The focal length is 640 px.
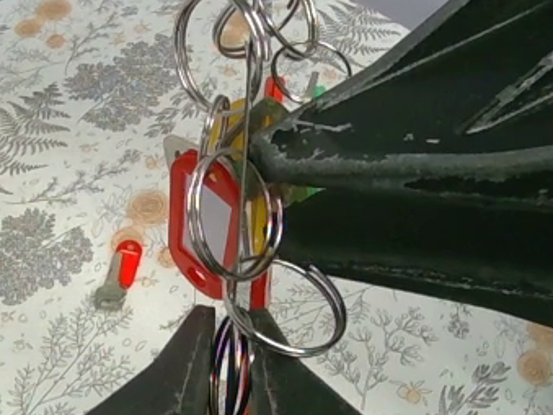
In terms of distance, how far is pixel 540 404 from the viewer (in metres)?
0.492

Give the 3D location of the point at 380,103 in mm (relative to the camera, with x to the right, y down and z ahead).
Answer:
(18, -18, 115)

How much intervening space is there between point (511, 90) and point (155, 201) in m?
0.484

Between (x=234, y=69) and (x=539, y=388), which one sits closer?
(x=539, y=388)

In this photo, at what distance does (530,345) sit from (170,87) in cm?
41.8

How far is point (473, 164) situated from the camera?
10.1 cm

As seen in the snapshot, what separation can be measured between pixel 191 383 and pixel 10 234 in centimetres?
49.2

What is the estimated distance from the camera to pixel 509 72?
116mm

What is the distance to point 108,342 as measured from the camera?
0.486 metres

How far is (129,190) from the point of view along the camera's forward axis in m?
0.576

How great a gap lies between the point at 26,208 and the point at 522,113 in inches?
20.36

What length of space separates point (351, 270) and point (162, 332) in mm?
397

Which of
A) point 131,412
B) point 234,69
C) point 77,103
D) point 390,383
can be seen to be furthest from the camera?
point 234,69

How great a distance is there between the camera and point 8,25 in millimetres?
695

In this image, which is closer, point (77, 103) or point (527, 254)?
point (527, 254)

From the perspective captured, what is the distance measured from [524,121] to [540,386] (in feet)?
1.493

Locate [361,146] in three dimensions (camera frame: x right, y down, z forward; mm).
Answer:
(14, -10, 109)

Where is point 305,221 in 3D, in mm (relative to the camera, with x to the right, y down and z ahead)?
(6, 3, 125)

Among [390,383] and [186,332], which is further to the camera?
[390,383]

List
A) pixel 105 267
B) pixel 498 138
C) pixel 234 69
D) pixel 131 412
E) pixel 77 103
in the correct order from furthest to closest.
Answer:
pixel 234 69, pixel 77 103, pixel 105 267, pixel 498 138, pixel 131 412

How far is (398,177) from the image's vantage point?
105 millimetres

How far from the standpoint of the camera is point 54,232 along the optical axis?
54.1cm

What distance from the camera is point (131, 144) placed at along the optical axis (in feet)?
1.996
